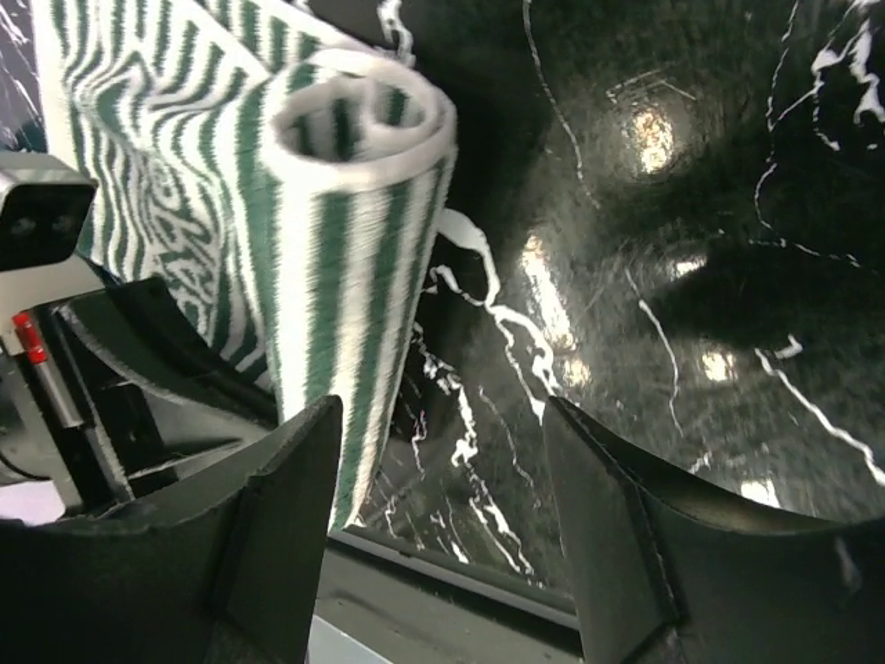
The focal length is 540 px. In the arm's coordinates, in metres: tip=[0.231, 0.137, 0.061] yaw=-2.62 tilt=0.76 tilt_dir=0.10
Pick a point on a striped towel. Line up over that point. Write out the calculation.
Striped towel: at (271, 159)
Going straight down, the gripper lands at: (540, 333)
Gap right in the image ≈ -0.043 m
Gap up in the image ≈ 0.063 m
Image right, in the arm's axes = (cos(yaw), sin(yaw)) = (cos(-2.62), sin(-2.62)) = (-0.867, -0.498)
Image up, in the arm's axes = (-sin(yaw), cos(yaw)) = (0.498, -0.867)
Move = gap right × image right + gap up × image up = -0.043 × (-0.867, -0.498) + 0.063 × (0.498, -0.867) = (0.069, -0.033) m
Goal = tip + move = (0.231, 0.137) + (0.069, -0.033) = (0.300, 0.104) m
Distance to move = √(0.069² + (-0.033)²) = 0.076 m
Lined up before the move (within 0.02 m)? 0.076 ≥ 0.02, so no
